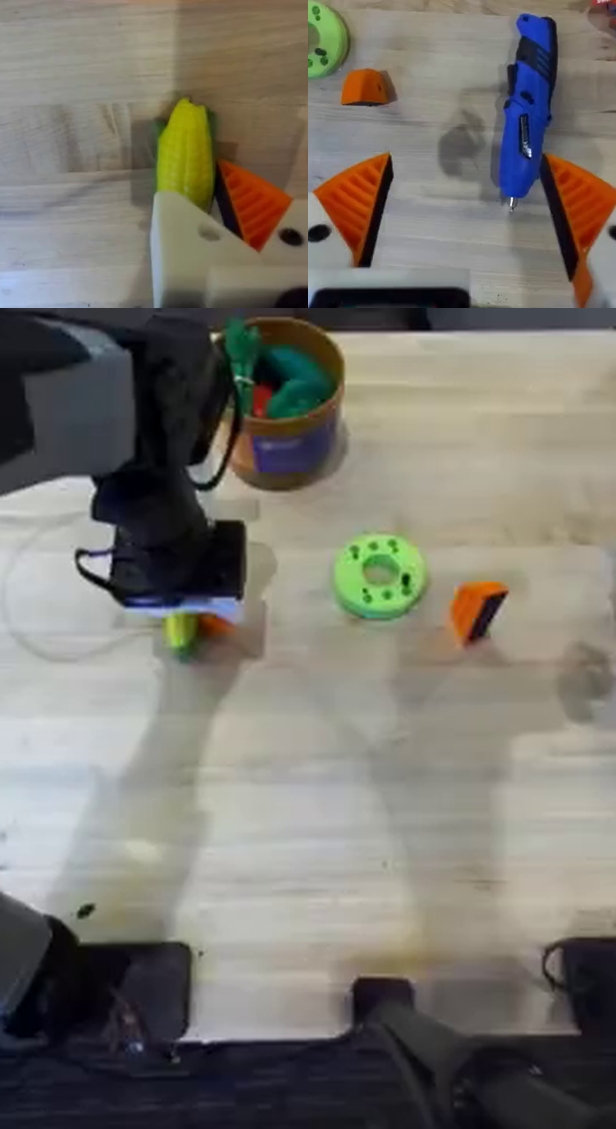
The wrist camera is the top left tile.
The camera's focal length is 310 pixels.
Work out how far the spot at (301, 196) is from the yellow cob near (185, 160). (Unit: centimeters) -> 9.8 centimeters.
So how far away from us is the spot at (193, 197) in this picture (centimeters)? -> 18.6 centimeters.
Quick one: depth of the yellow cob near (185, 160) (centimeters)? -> 18.3 centimeters.
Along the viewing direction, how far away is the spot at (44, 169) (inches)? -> 7.7 inches.
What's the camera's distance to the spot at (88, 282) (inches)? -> 10.0 inches.
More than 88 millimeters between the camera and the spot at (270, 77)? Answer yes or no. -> Yes.
